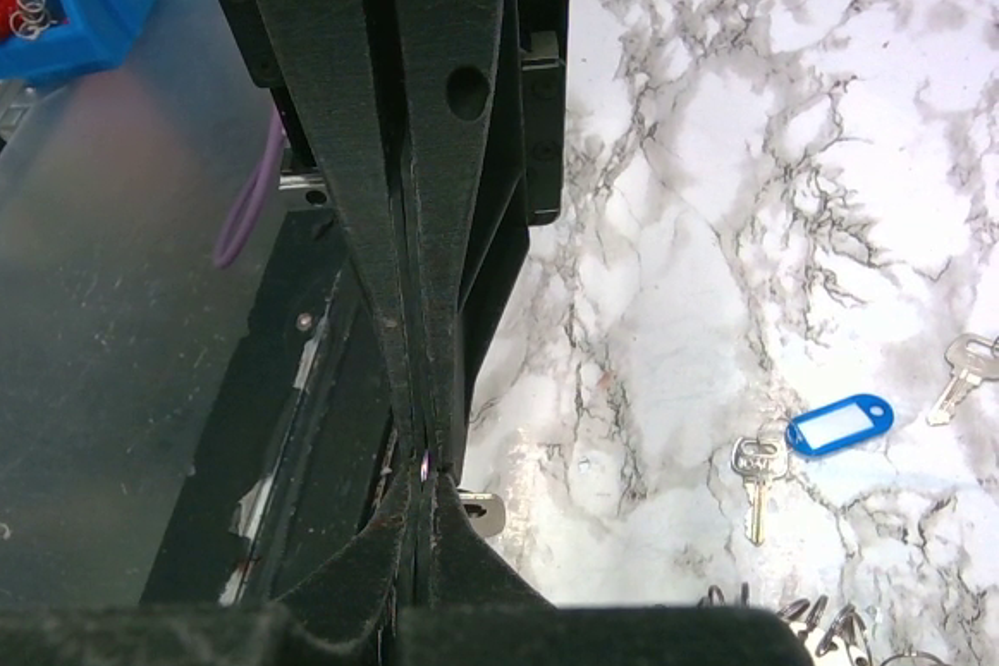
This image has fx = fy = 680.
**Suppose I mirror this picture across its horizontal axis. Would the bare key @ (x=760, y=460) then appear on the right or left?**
right

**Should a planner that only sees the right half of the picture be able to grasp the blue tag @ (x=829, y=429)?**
yes

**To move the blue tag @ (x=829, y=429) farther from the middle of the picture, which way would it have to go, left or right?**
right

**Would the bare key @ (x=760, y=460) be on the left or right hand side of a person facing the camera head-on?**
left

